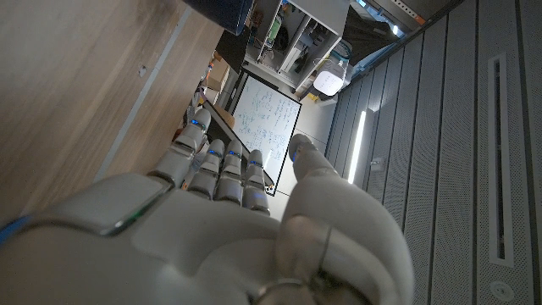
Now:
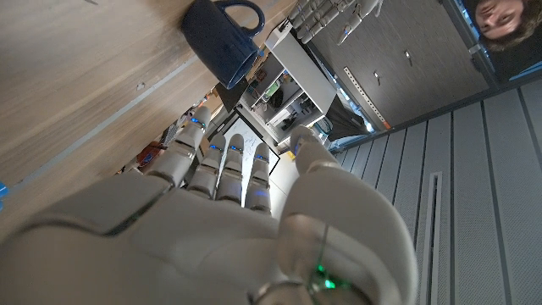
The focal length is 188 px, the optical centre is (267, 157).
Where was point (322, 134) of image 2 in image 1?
[342, 61]
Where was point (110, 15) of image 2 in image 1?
out of view
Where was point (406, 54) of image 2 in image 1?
out of view
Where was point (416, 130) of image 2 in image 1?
[461, 9]
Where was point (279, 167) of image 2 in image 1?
[303, 114]
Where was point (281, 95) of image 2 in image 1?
[285, 32]
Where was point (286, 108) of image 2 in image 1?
[295, 46]
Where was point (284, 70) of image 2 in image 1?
[283, 0]
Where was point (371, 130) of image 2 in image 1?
[400, 34]
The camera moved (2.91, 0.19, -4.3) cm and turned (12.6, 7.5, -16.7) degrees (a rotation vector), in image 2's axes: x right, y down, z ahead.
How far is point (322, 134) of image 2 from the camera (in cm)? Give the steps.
Same point in image 1: (342, 61)
Lens distortion: small, but non-square pixels can throw off triangulation
Depth by eye ≈ 240.1 cm
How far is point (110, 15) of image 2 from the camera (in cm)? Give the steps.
Same point in image 1: out of view, so can't triangulate
Depth by eye ≈ 18.4 cm
